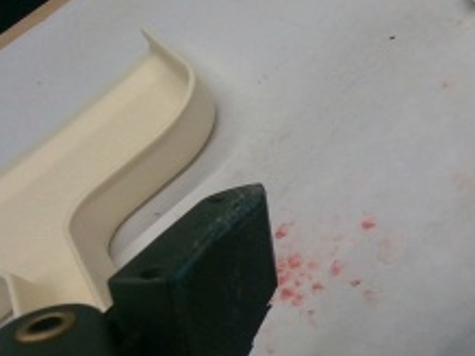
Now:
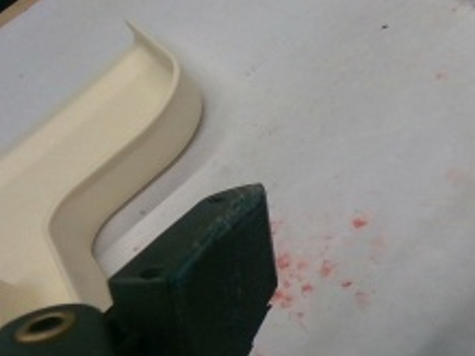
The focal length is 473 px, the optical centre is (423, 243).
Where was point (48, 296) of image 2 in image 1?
[68, 293]
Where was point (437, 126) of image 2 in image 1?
[443, 133]
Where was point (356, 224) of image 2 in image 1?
[365, 226]
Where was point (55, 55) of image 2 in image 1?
[72, 63]
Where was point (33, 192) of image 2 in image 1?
[51, 194]
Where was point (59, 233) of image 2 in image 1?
[78, 233]
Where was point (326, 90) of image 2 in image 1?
[336, 97]
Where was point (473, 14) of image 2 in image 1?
out of view
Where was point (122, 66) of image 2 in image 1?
[138, 73]
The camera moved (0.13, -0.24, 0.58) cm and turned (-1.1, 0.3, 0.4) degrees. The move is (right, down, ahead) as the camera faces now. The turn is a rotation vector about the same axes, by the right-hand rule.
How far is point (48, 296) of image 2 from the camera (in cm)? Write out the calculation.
Same point in image 1: (68, 293)
Lens distortion: small
Corrected for the turn = (68, 293) rotated by (1.1, -0.3, -0.4) degrees = (65, 287)
Shift in x = 65 - 48 = 17 px
Pixels from centre = 65 - 423 = -358 px
Depth = (focal length * move right - pixels from centre * move ahead) / shift = (473 * 0.13 - (-358) * 0.58) / 17 = (61.49 - (-207.64)) / 17 = 269.13 / 17 = 15.8 cm
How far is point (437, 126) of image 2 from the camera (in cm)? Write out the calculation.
Same point in image 1: (443, 133)
Lens distortion: small
Corrected for the turn = (443, 133) rotated by (1.1, -0.3, -0.4) degrees = (440, 123)
Shift in x = 440 - 437 = 3 px, too small to triangulate
Depth ~ 16.2 cm
